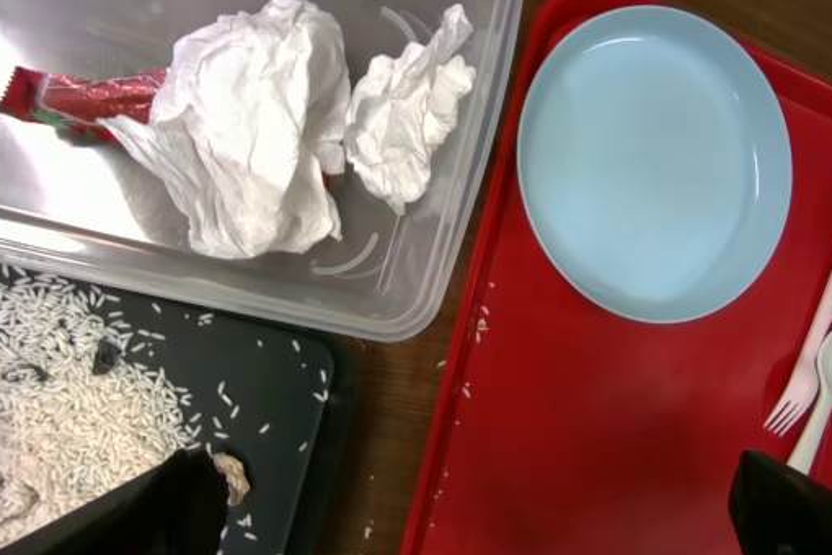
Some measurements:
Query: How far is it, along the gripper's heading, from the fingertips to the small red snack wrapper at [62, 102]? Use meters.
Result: Approximately 0.166 m.
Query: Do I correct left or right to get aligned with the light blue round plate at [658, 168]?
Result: Going by the photo, right.
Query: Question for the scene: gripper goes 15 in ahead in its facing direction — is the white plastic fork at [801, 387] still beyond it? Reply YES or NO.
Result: NO.
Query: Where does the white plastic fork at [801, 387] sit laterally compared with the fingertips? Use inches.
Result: That's 8.5 in right.
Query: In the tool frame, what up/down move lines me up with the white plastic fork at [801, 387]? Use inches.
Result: The gripper should go 5.5 in down.
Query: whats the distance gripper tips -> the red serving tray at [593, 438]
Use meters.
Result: 0.242 m away.
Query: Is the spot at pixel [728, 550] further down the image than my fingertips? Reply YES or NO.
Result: YES.
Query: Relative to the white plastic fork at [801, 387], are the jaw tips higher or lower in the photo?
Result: In the photo, the jaw tips appear lower than the white plastic fork at [801, 387].
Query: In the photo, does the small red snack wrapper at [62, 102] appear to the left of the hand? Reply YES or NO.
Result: YES.
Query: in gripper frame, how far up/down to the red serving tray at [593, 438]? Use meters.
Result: You'd move 0.149 m down.
